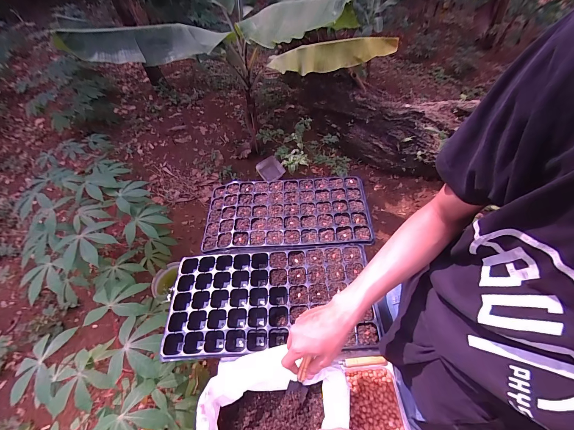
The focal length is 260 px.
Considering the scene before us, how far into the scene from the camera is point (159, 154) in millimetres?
2152

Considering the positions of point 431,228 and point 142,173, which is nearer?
point 431,228

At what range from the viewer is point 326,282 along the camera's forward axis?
27.33 inches

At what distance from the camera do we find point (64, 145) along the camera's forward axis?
5.356ft

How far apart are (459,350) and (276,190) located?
0.670 metres

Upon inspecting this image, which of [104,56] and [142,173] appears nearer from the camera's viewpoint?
[104,56]

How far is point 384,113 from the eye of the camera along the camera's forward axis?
6.822ft

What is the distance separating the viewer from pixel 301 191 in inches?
35.51

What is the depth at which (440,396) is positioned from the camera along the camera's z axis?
415 mm

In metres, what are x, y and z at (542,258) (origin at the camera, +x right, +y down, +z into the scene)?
(0.237, 0.041, 0.244)

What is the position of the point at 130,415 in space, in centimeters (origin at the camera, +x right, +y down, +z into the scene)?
(-39.5, 50.7, 66.4)

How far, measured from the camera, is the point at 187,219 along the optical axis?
68.36 inches

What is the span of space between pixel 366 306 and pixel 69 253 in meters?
1.032

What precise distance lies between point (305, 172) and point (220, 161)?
0.672 m

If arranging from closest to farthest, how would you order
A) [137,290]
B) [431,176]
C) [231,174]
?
[137,290]
[231,174]
[431,176]

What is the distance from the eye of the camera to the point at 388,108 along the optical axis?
6.929ft

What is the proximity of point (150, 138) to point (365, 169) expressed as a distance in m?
1.862

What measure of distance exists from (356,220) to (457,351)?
0.492 m

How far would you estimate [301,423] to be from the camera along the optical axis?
0.453 metres

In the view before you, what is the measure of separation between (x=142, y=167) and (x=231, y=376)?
1962mm

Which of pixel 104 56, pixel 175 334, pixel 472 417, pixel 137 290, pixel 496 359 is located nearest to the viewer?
pixel 496 359

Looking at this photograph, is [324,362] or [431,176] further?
[431,176]

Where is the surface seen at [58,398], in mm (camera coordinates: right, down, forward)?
(-608, 487, 699)
